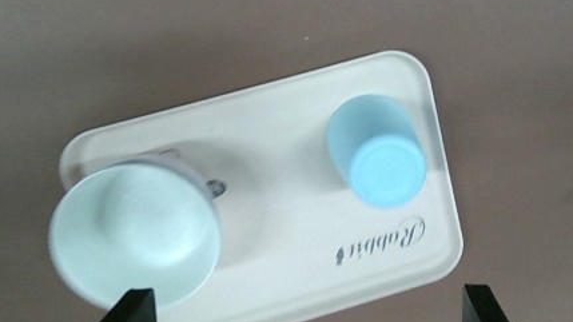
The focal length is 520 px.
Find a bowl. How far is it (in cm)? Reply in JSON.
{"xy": [134, 235], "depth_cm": 42.0}
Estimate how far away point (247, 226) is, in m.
0.449
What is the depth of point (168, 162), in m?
0.397
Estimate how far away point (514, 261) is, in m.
0.495
